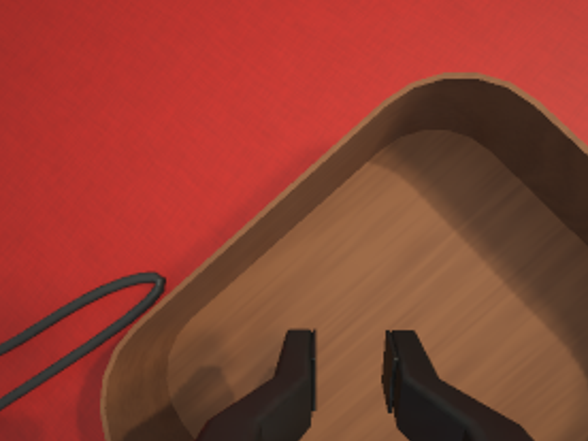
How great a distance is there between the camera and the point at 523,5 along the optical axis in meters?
0.19

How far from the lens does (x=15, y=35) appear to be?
250mm

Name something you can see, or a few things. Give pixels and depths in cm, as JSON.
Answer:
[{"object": "tray", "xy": [495, 314], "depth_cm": 16.7}]

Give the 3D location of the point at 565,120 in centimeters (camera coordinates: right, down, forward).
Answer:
(13.2, -4.7, 17.9)

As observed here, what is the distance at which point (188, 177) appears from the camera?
0.695 ft

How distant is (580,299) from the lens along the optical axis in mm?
161

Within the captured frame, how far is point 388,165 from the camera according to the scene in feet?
0.62

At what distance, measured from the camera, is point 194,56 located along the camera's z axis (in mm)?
224

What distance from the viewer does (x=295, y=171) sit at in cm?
20.1

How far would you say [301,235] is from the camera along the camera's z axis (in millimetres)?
191
